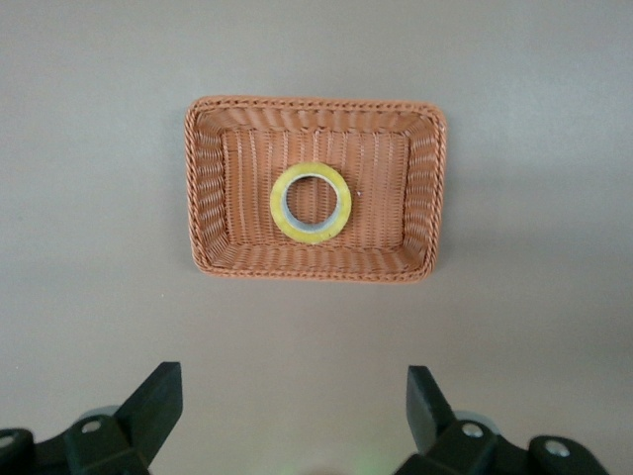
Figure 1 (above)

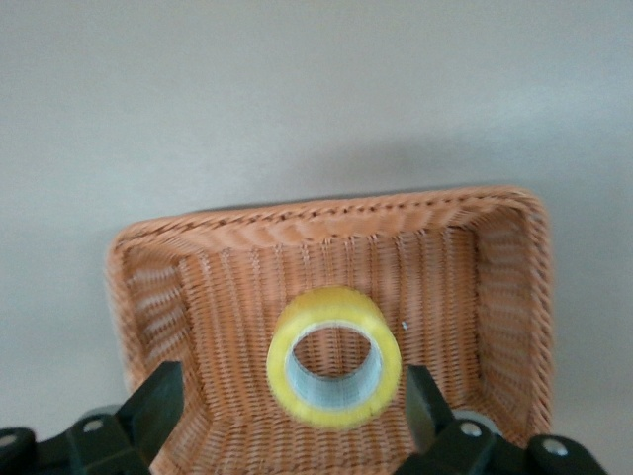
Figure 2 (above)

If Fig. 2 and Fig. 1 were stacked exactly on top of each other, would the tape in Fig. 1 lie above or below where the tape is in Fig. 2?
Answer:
above
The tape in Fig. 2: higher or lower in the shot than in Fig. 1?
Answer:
lower
